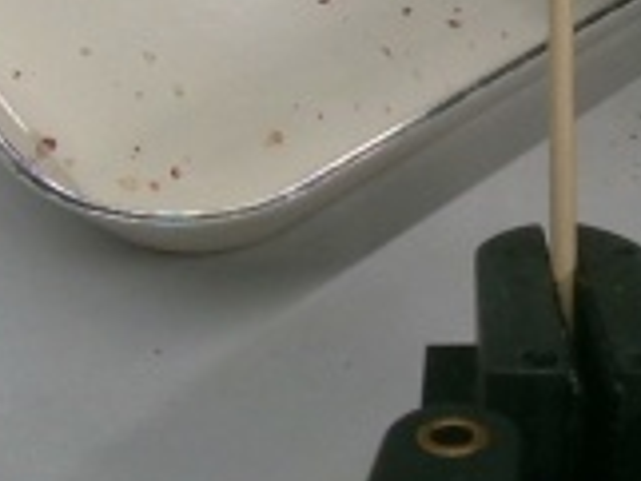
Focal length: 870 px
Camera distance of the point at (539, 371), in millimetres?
about 73 millimetres

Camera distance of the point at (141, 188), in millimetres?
about 144 millimetres

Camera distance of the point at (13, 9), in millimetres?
about 166 millimetres

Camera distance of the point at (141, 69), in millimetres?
about 158 millimetres

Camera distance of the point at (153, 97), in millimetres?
about 154 millimetres

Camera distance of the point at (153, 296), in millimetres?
about 136 millimetres

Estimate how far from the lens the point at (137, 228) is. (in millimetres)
about 124 millimetres

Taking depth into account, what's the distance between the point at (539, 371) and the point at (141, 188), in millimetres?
about 87 millimetres

